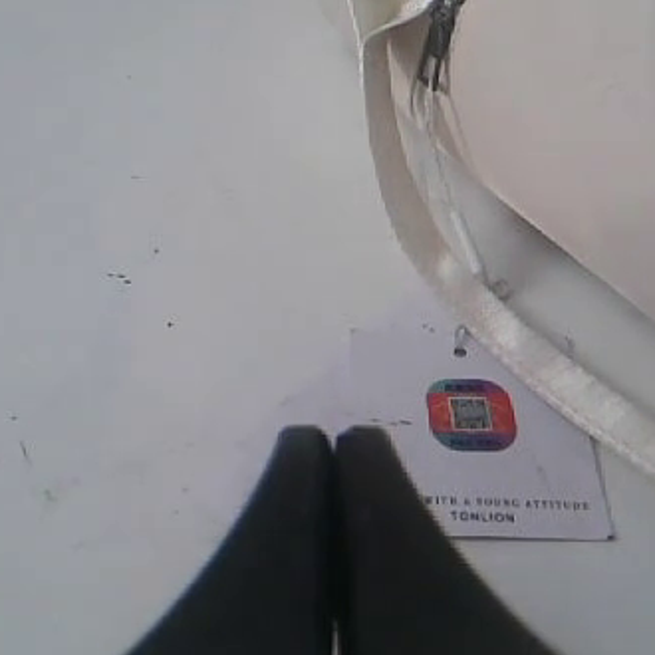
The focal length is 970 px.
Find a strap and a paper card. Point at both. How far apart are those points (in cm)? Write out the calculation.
Strap: at (638, 419), depth ≈ 28.2 cm
Paper card: at (481, 451), depth ≈ 27.9 cm
Difference across the image ≈ 4.6 cm
Depth difference = 28.2 − 27.9 = 0.3 cm
Straight-line distance = √(difference across the image² + depth difference²) = √(4.6² + 0.3²) = 4.6 cm
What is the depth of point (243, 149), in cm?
38.0
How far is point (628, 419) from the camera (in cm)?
28.2
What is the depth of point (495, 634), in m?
0.07
